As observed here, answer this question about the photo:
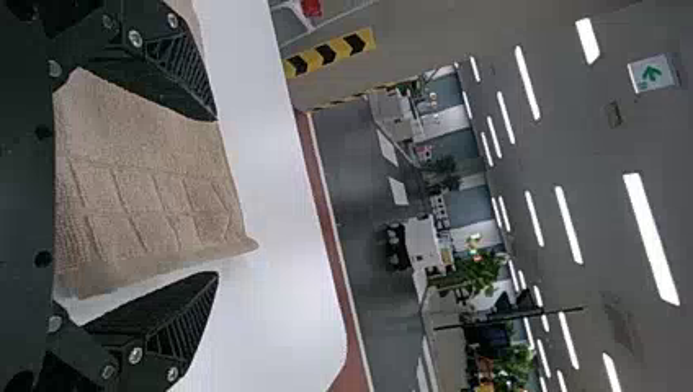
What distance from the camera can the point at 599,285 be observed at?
16.455ft

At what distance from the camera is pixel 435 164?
1399.6cm

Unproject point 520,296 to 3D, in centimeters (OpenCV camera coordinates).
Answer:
(286.2, 173.2, 599.1)

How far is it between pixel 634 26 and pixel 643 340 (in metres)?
3.451

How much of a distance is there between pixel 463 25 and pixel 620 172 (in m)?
2.671

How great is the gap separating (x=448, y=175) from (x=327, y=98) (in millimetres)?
11767

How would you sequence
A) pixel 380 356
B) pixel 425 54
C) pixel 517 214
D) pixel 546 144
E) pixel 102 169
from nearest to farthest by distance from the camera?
pixel 102 169 → pixel 425 54 → pixel 380 356 → pixel 546 144 → pixel 517 214

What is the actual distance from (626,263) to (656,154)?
1624 millimetres

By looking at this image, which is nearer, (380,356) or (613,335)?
(380,356)

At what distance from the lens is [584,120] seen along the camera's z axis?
4181mm

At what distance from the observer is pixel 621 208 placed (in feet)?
12.362

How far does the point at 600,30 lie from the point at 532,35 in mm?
1342

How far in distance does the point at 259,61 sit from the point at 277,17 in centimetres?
199.4

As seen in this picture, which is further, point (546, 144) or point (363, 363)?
point (546, 144)

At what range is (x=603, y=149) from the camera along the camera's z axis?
12.650 ft

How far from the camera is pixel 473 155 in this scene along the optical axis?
13.569m

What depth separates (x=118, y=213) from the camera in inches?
7.76

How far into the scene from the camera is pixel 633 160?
331.9 centimetres

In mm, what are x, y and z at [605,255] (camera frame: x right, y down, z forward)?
(3278, 790, 4545)

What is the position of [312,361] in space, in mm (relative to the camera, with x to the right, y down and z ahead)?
(-44, 190, 402)

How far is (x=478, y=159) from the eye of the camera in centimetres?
1353.3

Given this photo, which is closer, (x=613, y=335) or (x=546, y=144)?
(x=613, y=335)

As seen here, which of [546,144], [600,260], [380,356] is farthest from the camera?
[546,144]
